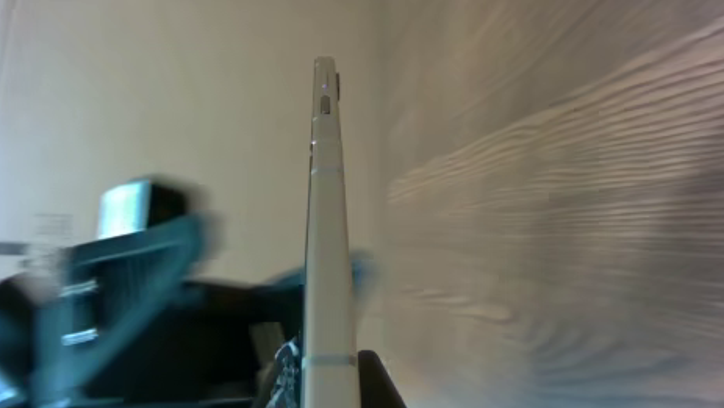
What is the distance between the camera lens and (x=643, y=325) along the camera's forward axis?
0.965 feet

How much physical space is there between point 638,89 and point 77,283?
0.307 metres

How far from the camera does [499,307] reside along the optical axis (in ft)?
1.536

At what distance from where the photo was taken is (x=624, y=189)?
0.307 meters

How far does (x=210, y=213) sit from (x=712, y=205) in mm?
767

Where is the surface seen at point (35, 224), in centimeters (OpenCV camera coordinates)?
(-56.4, 3.5, 85.2)

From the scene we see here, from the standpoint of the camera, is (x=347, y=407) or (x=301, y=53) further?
(x=301, y=53)

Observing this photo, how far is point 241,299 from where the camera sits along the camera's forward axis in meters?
0.277

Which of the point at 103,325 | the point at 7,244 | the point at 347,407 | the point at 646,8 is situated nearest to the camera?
the point at 347,407

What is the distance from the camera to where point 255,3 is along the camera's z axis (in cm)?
91.6

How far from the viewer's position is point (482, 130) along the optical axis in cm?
50.7

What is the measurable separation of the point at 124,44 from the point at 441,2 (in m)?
0.586

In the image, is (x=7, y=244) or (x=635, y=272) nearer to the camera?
(x=635, y=272)

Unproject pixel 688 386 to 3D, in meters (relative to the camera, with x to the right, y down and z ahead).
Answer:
(0.165, 0.092, 0.263)

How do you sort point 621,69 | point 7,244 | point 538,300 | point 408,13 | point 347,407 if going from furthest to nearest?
1. point 7,244
2. point 408,13
3. point 538,300
4. point 621,69
5. point 347,407

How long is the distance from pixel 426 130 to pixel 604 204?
1.238ft

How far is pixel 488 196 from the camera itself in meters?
0.491

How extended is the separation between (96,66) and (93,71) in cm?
1.0

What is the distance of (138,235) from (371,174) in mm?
728

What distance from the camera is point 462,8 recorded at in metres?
0.560

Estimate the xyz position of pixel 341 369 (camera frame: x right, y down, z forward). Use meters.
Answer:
(-0.003, 0.022, 0.069)

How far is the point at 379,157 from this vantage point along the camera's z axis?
92.5 centimetres

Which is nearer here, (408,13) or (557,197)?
(557,197)
